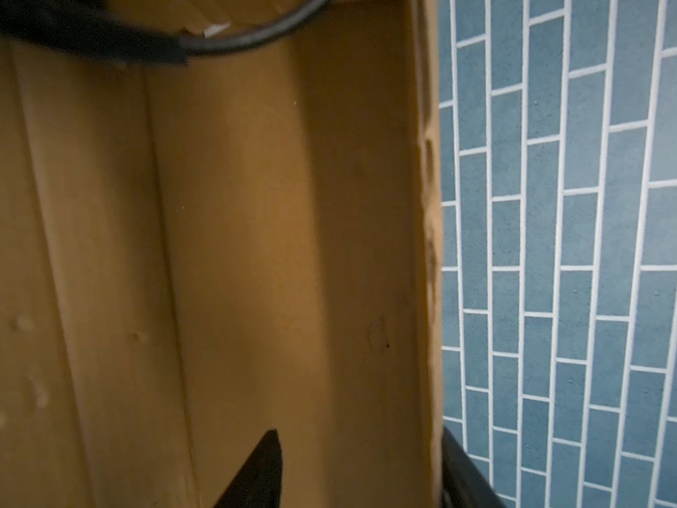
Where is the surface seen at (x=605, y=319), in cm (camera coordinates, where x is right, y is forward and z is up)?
(35.2, 37.6, -8.1)

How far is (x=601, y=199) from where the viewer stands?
1.174ft

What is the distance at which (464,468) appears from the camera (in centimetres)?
7.0

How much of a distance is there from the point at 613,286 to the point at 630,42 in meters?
0.259

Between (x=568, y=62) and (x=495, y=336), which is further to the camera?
(x=495, y=336)

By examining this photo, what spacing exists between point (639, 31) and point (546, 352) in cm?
37.0

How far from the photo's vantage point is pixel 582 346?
1.290 feet

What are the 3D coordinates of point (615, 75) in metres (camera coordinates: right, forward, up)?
(0.311, 0.335, 0.187)

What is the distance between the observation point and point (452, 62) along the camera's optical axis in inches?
16.10

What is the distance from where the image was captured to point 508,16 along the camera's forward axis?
0.373m

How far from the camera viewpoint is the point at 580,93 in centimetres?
35.2

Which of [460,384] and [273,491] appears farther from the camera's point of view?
[460,384]

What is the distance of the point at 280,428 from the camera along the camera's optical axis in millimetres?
151

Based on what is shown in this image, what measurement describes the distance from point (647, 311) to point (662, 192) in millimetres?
135

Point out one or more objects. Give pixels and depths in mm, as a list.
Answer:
- back wall (593, 259): 371 mm

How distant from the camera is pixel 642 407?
37.3 cm

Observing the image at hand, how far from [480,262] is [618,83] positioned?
0.240 m

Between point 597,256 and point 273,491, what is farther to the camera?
point 597,256
